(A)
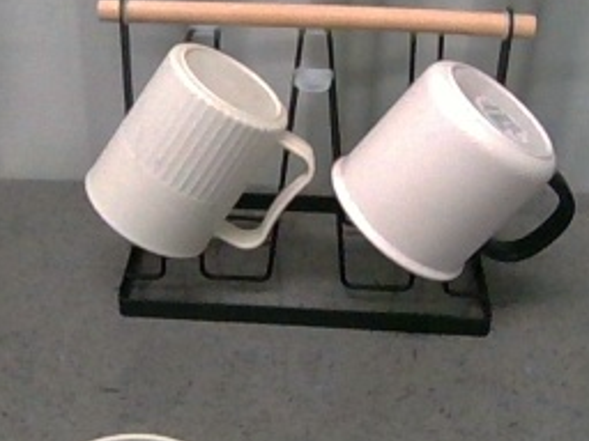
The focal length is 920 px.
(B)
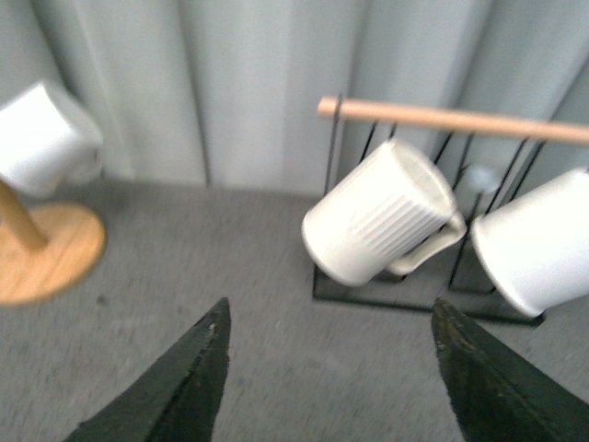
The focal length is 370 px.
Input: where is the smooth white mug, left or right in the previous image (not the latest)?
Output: right
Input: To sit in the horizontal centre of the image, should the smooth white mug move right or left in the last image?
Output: right
